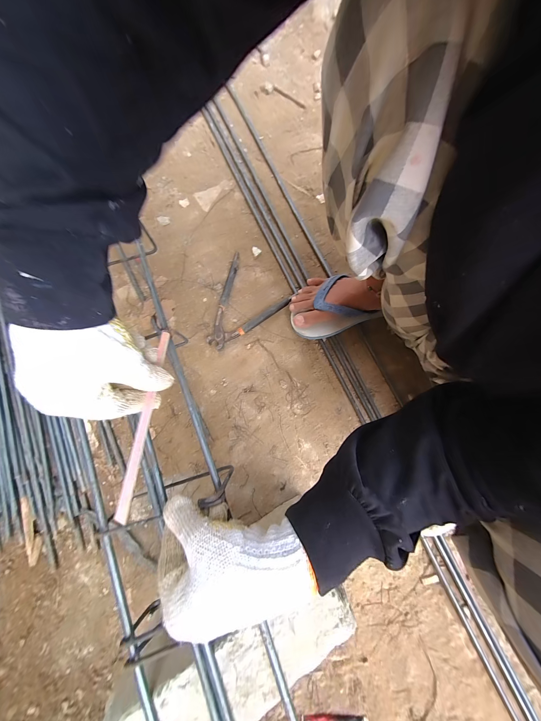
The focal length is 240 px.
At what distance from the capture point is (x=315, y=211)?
21.24 inches

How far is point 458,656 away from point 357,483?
52.7 centimetres

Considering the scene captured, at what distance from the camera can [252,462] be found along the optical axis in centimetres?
44.8

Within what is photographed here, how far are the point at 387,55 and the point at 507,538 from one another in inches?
12.82

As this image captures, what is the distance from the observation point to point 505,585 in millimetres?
179

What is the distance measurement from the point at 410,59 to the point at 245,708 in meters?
0.50

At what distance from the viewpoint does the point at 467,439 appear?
18.4cm

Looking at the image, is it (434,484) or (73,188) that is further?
(434,484)

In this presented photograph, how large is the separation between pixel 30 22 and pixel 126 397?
0.683ft

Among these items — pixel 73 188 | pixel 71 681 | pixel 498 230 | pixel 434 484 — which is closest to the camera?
pixel 73 188

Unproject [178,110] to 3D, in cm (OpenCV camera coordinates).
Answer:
(-6.4, -17.4, 16.7)

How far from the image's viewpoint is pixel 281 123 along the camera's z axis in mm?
572

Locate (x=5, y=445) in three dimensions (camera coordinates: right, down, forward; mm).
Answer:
(-502, 161, 452)

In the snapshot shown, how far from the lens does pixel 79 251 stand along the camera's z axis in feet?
0.44

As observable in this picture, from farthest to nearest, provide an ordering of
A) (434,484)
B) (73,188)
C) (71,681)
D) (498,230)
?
(71,681)
(434,484)
(498,230)
(73,188)

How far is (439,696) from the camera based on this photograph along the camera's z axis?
1.324ft

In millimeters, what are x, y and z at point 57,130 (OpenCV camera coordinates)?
(-103, -112, 116)

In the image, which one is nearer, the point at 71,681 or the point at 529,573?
the point at 529,573

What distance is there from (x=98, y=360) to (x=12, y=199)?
0.350 ft

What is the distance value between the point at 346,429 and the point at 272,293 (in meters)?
0.32

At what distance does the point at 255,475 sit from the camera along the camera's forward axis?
1.458 feet

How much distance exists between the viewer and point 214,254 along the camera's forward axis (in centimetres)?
53.1
